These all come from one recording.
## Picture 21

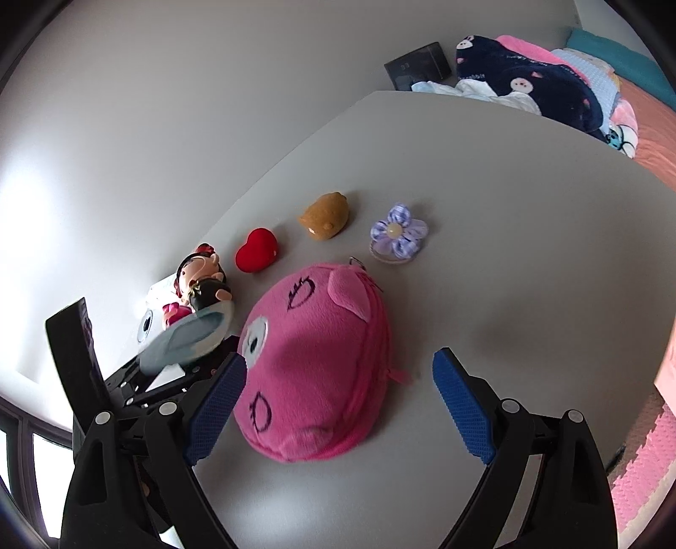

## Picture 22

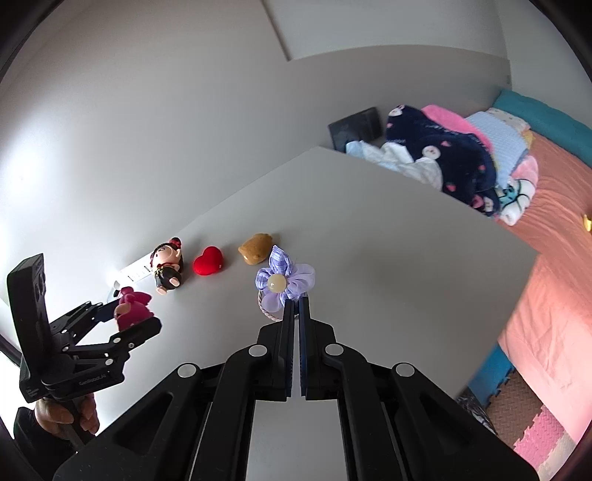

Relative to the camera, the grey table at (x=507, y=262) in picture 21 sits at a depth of 13.7 cm.
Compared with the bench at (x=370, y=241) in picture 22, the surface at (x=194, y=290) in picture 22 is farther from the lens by 4.6 cm.
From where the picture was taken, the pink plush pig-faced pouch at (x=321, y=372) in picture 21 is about 11.4 cm away.
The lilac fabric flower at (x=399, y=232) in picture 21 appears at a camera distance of 17.3 cm.
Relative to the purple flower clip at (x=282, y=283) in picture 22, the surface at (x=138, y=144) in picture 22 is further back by 18.5 cm.
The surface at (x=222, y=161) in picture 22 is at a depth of 42.0 cm.
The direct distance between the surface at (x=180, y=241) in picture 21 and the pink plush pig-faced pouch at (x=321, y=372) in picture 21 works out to 36.5 cm.
